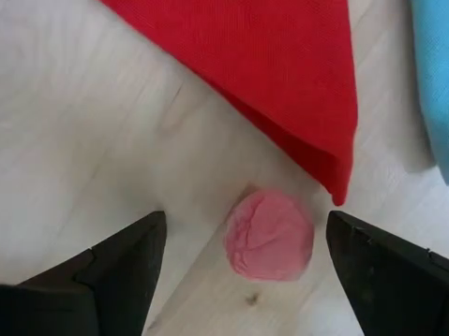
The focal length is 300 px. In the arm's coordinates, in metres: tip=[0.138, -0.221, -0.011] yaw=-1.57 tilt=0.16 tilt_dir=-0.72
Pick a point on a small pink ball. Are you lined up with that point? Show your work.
Small pink ball: pixel (268, 235)
Going straight down, the gripper lands at: (238, 223)
Error right in the picture ≈ 0.006 m
Error up in the picture ≈ 0.003 m
Picture right, in the arm's axes = (cos(yaw), sin(yaw)) = (cos(-1.57), sin(-1.57)) = (0.001, -1.000)
Picture up, in the arm's axes = (-sin(yaw), cos(yaw)) = (1.000, 0.001)
Move = error right * picture right + error up * picture up = 0.006 * (0.001, -1.000) + 0.003 * (1.000, 0.001) = (0.003, -0.006) m
Goal = tip + move = (0.138, -0.221) + (0.003, -0.006) = (0.141, -0.227) m
Distance to move = sqrt(0.003^2 + (-0.006)^2) = 0.007 m
Lined up (within 0.02 m)? 0.007 < 0.02, so yes
